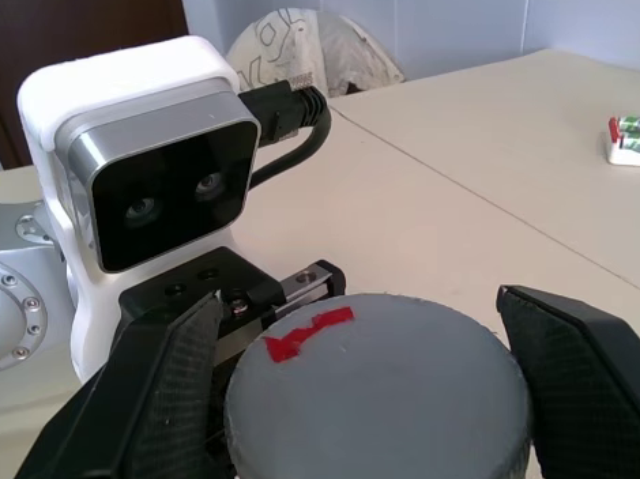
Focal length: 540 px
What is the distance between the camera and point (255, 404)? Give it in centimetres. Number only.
8.1

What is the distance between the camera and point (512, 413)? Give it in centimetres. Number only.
7.7

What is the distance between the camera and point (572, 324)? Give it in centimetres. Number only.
7.7

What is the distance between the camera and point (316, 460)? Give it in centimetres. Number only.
7.2

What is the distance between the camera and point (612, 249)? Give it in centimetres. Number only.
38.3

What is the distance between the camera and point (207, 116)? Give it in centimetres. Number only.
11.8

